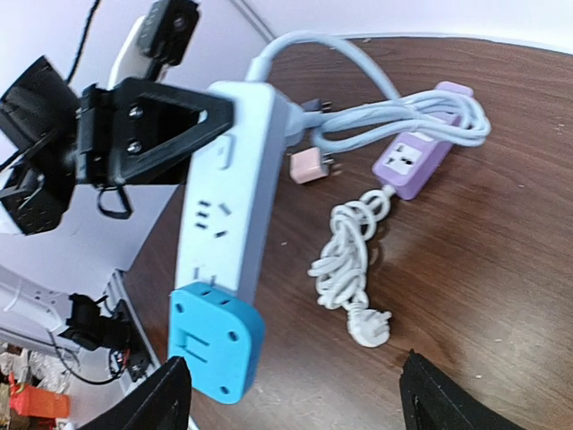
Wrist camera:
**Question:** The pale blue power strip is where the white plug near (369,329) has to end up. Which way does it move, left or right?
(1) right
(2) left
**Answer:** 2

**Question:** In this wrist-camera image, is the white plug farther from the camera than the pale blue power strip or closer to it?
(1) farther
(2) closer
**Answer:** 1

